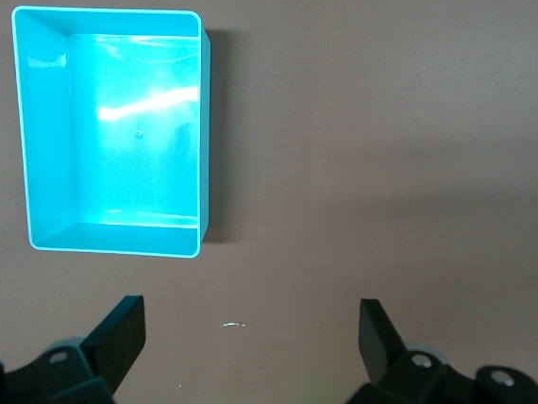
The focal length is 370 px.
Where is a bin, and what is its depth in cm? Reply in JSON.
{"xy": [112, 130], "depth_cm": 57.9}
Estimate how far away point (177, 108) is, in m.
0.570
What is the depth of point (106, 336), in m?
0.117
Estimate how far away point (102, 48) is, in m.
0.557
